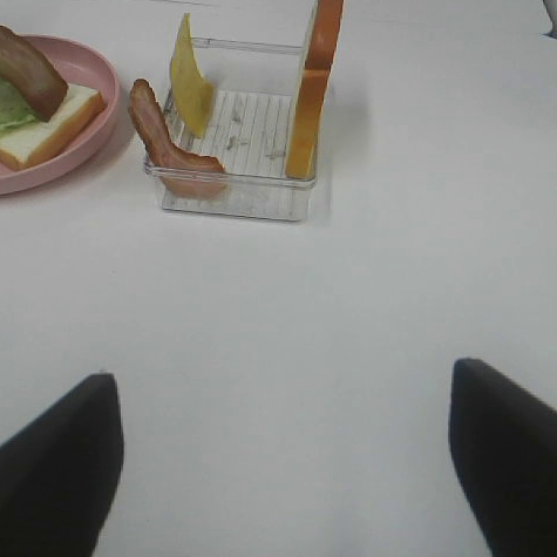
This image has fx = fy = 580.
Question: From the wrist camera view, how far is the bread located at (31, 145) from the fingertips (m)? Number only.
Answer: 0.429

